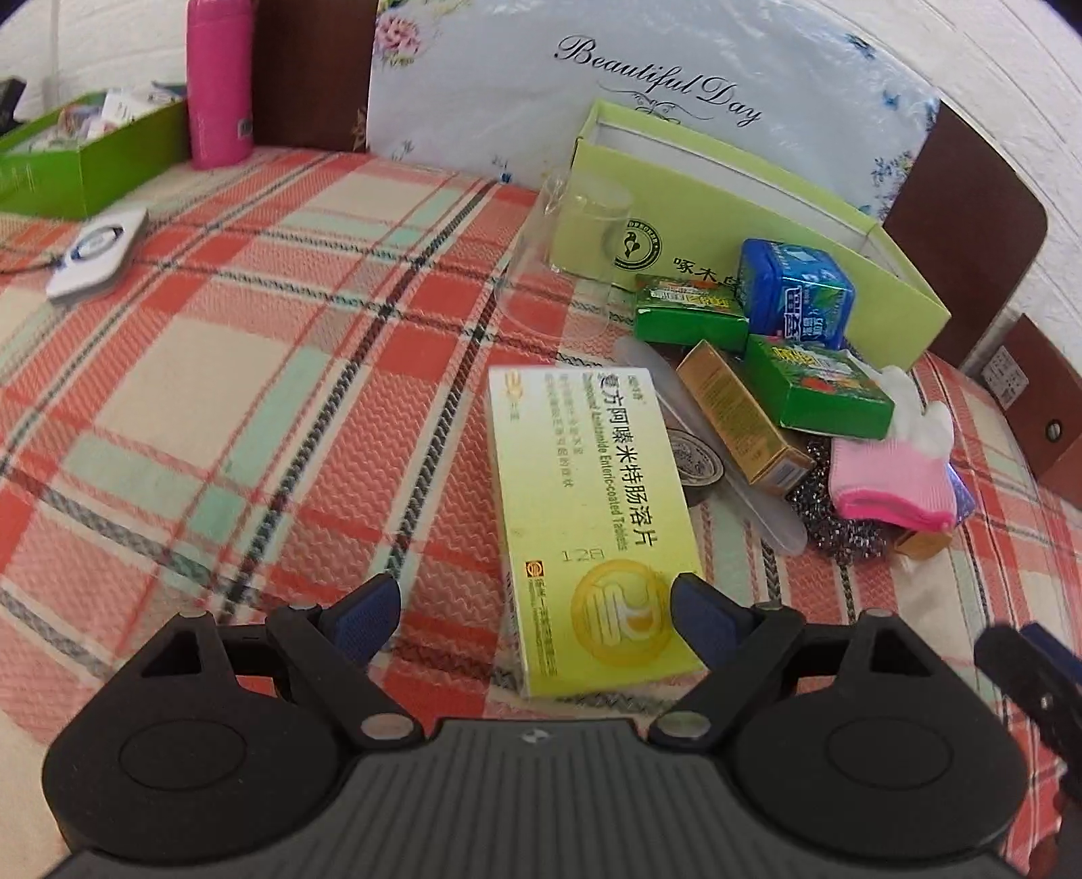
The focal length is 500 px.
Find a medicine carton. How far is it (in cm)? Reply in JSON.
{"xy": [596, 514], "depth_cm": 16.0}
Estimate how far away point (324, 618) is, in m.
0.102
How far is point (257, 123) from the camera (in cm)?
36.3
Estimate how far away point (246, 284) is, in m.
0.237
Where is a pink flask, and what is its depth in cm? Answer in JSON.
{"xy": [217, 82], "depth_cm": 27.7}
